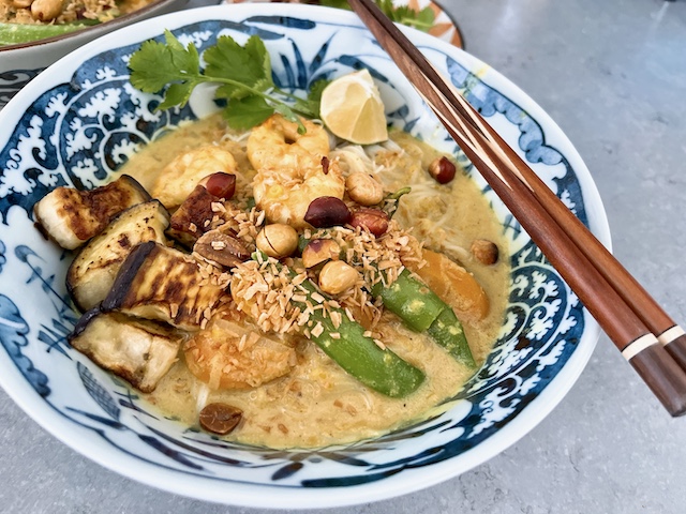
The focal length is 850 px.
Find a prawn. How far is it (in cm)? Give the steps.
Pixel: (292, 169)
Edges: (280, 116), (304, 227)
Apparent size = √((304 − 280)² + (227 − 116)²) = 114 px
Real size ≈ 4.3 cm
Depth = focal length × real size ÷ apparent size = 850 × 4.3 ÷ 114 = 32.1 cm
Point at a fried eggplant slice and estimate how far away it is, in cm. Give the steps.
Pixel: (164, 288)
Edges: (117, 276), (219, 301)
Apparent size = √((219 − 117)² + (301 − 276)²) = 105 px
Real size ≈ 3.3 cm
Depth = focal length × real size ÷ apparent size = 850 × 3.3 ÷ 105 = 26.7 cm
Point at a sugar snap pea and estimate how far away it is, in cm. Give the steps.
Pixel: (360, 351)
Edges: (253, 257), (412, 392)
Apparent size = √((412 − 253)² + (392 − 257)²) = 209 px
Real size ≈ 6.8 cm
Depth = focal length × real size ÷ apparent size = 850 × 6.8 ÷ 209 = 27.7 cm
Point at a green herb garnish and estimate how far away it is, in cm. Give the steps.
Pixel: (225, 73)
Edges: (131, 56), (317, 103)
Apparent size = √((317 − 131)² + (103 − 56)²) = 192 px
Real size ≈ 7.8 cm
Depth = focal length × real size ÷ apparent size = 850 × 7.8 ÷ 192 = 34.5 cm
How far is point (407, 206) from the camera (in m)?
0.34
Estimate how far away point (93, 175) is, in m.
0.32
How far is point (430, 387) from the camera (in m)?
0.28
